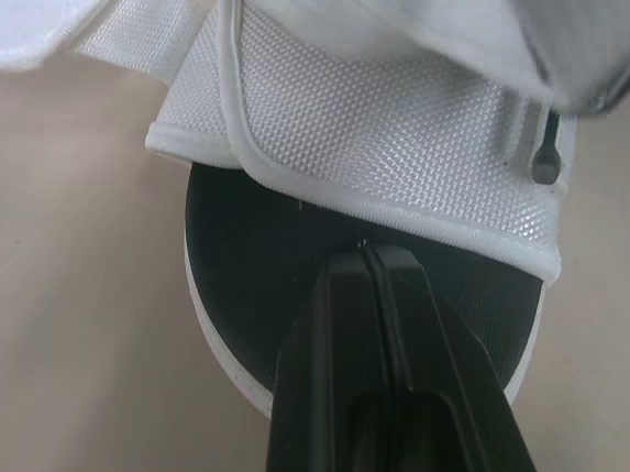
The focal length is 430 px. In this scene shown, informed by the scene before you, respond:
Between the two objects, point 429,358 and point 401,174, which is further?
point 401,174

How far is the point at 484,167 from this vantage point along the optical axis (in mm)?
96

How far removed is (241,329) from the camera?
95mm

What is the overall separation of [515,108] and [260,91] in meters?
0.058

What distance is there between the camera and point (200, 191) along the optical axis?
107 millimetres

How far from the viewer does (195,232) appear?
10.4cm

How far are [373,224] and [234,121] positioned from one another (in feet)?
0.125

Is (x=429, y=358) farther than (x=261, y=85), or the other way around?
(x=261, y=85)

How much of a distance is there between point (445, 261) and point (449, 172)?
0.79 inches

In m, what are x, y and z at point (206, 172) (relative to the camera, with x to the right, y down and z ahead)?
(-0.027, -0.016, 0.108)

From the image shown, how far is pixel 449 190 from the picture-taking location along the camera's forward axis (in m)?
0.094

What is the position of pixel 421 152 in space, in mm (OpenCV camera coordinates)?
(24, -19, 95)

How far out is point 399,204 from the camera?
0.093 meters

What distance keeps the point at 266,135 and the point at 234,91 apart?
0.042ft

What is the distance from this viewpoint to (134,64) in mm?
125

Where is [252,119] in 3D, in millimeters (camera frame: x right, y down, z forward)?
(-14, -26, 95)

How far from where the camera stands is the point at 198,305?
0.102m

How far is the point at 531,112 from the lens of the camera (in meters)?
0.098

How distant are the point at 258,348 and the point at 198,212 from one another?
0.036 meters

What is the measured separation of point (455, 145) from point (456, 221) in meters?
0.018
